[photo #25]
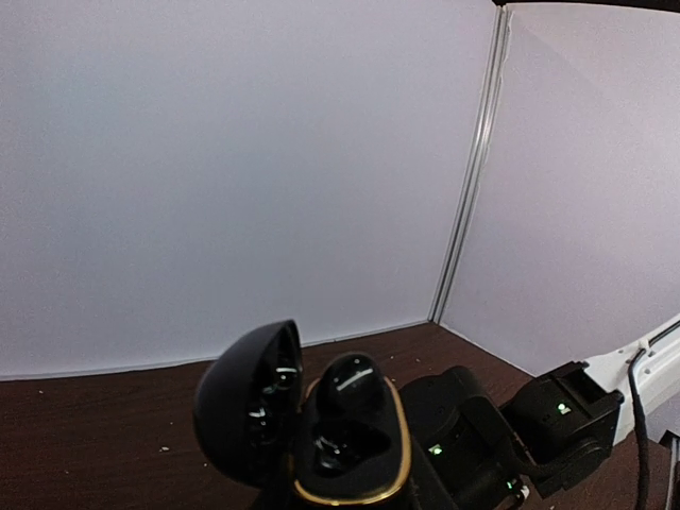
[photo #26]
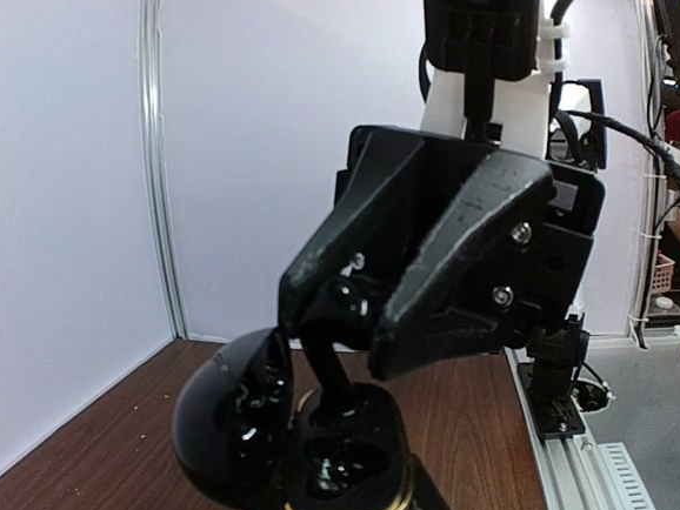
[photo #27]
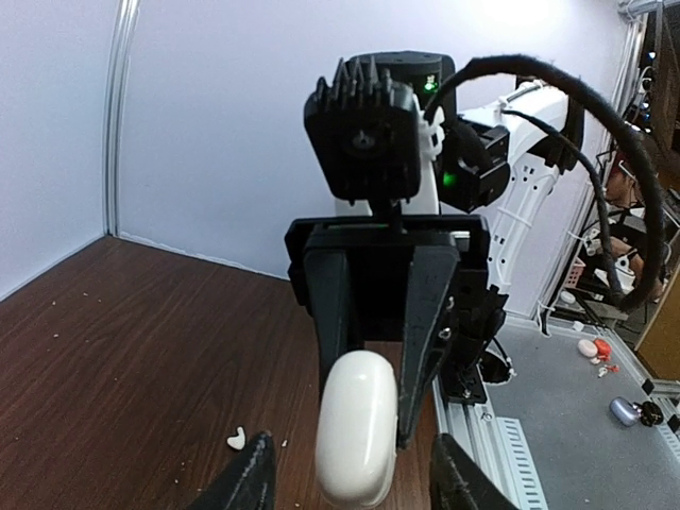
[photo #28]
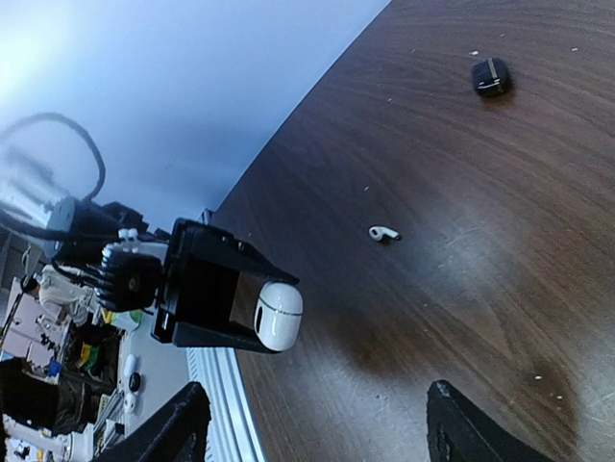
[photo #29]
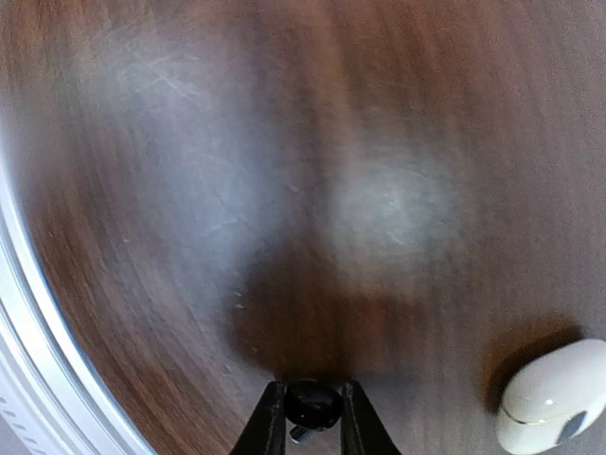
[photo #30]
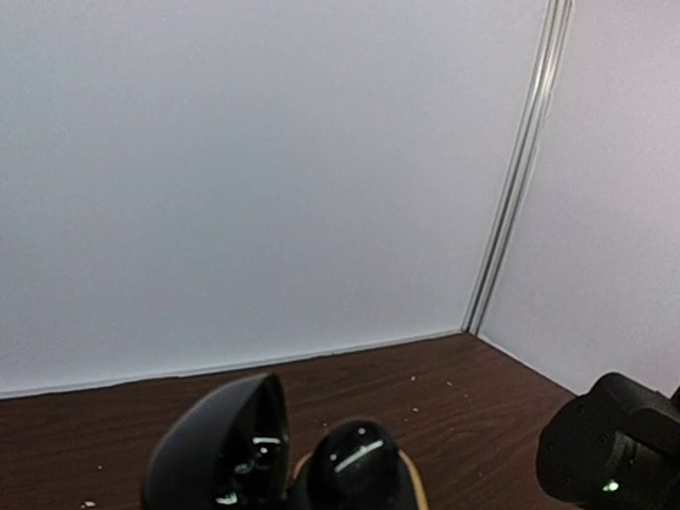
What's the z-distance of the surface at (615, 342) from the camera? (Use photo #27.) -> Roughly 71.1 cm.
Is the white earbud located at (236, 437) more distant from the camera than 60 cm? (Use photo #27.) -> No.
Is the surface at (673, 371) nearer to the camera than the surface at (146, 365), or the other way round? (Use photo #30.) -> The surface at (146, 365).
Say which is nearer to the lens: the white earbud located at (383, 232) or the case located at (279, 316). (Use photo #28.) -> The case.
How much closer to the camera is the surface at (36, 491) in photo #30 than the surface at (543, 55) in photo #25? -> 41.2 cm.
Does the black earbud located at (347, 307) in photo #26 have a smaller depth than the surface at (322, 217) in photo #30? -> Yes.
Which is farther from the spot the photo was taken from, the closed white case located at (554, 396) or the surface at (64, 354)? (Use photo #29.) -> The surface at (64, 354).
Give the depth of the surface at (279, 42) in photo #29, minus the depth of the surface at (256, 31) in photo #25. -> -38.8 cm.
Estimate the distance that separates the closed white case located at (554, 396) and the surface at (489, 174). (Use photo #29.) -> Roughly 7.7 cm.
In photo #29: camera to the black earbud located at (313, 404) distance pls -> Roughly 8.3 cm.
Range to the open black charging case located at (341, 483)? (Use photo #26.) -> Roughly 6.3 cm.
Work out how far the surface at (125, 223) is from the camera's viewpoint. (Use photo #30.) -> Roughly 48.9 cm.
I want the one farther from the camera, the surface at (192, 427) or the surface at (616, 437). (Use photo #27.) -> The surface at (616, 437).
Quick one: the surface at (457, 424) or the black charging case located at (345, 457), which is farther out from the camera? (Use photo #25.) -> The surface at (457, 424).
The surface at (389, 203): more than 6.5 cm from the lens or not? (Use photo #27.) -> Yes.
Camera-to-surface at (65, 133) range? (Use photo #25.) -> Roughly 34.4 cm.
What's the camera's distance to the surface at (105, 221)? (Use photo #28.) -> Roughly 24.6 cm.
